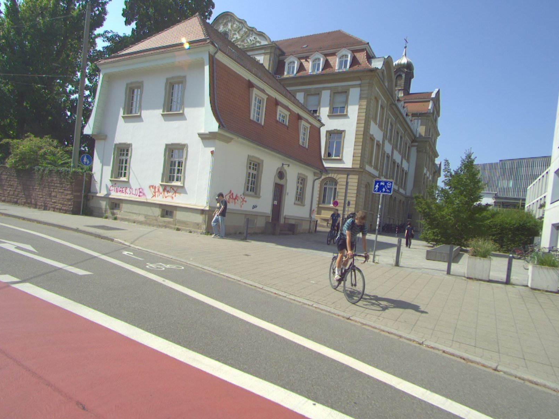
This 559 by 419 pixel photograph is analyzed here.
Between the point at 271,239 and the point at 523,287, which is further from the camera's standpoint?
the point at 271,239

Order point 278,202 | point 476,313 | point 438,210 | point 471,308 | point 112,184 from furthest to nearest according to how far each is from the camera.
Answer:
point 438,210 > point 278,202 > point 112,184 > point 471,308 > point 476,313

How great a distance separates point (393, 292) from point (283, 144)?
1363cm

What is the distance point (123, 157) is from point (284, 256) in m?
11.7

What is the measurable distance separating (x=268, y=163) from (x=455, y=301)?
12964 millimetres

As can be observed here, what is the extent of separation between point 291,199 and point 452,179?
40.0 feet

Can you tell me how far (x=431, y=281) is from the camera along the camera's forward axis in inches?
362

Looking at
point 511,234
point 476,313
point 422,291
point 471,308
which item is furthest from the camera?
point 511,234

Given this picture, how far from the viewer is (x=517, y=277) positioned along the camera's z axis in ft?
38.3

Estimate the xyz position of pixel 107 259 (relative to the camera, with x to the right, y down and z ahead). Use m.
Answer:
(-4.07, 1.14, 8.12)

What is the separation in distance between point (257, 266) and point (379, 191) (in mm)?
5252

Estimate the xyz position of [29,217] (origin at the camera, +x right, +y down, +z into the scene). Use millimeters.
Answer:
(-11494, 336, 15838)

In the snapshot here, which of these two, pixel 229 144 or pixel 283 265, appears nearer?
pixel 283 265

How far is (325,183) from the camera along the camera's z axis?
3576cm

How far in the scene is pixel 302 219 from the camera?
22710 mm

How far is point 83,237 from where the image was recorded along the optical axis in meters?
11.7

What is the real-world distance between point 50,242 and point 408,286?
9666 mm

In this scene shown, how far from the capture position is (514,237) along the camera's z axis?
29.3m

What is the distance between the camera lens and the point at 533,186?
69175mm

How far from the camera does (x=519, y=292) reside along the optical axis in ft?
28.8

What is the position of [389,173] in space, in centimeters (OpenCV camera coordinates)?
(1438, -449, 4518)

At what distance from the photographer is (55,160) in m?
20.9

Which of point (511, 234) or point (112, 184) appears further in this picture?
point (511, 234)
